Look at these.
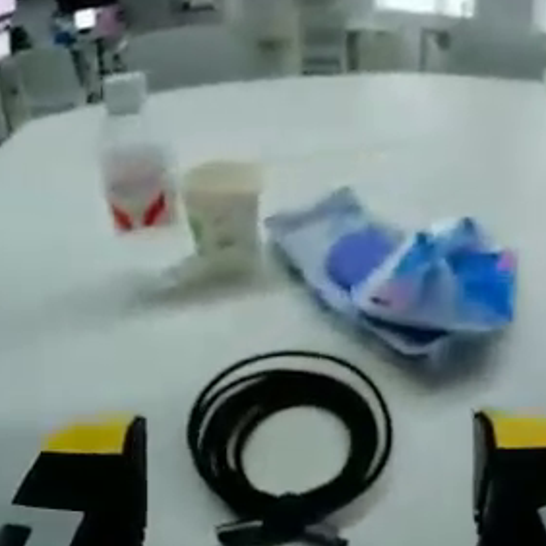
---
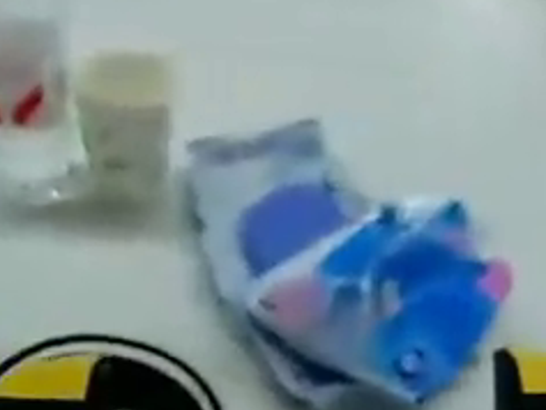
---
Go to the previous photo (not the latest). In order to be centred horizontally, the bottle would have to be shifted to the right.
